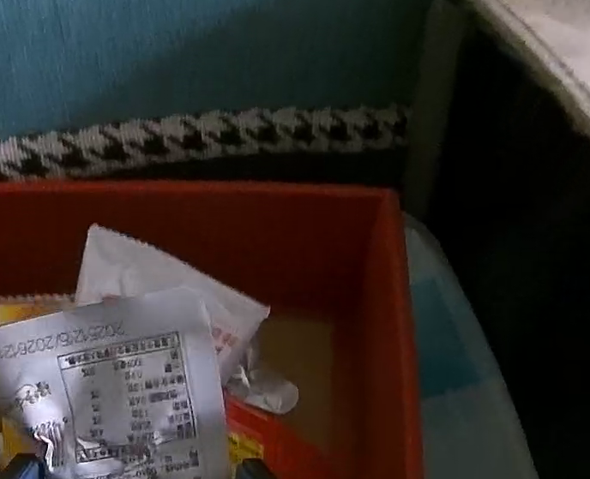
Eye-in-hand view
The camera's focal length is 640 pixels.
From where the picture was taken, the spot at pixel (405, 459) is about 0.167 meters away.
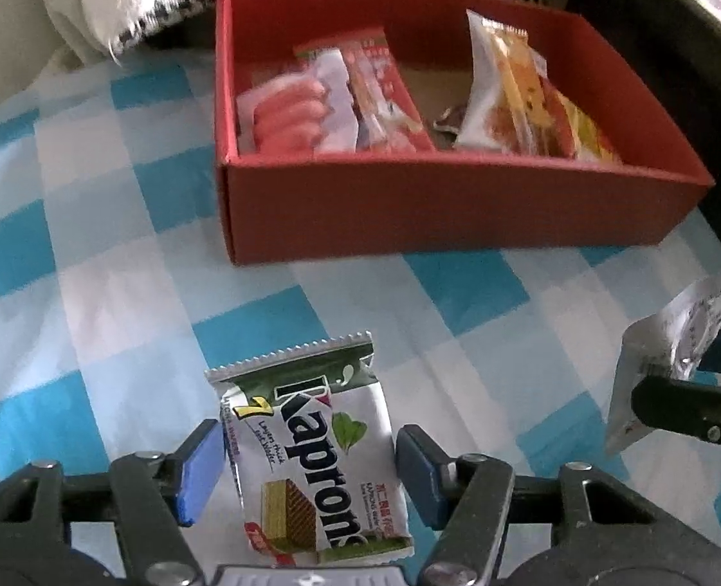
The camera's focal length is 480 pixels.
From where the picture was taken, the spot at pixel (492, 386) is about 0.218 meters away.
